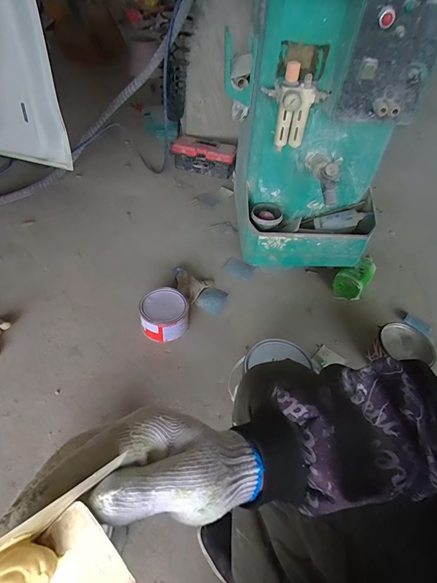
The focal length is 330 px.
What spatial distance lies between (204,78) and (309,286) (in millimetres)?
1073

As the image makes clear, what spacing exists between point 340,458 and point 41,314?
918 mm

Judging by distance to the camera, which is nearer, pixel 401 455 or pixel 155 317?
pixel 401 455

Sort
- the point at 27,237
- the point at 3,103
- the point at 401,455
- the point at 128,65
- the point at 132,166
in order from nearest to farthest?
the point at 401,455
the point at 3,103
the point at 27,237
the point at 132,166
the point at 128,65

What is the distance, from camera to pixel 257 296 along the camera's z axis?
102.5cm

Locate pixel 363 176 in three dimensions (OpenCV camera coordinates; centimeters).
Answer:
(43.5, -34.6, 100.4)

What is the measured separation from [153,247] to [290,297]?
1.758 feet

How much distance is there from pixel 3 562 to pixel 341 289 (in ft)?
3.561

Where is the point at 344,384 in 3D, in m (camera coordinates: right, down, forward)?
(0.129, 0.095, 0.341)

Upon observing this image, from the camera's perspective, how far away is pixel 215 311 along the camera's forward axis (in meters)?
1.024

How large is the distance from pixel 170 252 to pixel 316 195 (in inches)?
20.98

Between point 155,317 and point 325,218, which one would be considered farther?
point 325,218

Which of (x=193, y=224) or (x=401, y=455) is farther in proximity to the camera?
(x=193, y=224)

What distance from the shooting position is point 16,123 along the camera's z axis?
83.2 cm

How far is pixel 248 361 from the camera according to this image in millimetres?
738

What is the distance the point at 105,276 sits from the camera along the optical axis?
112.9 centimetres

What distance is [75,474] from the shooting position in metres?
0.168

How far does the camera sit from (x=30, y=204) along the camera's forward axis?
1331 mm

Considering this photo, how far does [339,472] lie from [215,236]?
1.084 meters

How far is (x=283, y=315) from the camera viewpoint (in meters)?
1.007

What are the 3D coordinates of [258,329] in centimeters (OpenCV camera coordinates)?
(12.0, 11.5, 101.0)

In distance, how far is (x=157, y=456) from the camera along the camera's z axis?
21.0cm

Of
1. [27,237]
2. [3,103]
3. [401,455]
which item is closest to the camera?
[401,455]
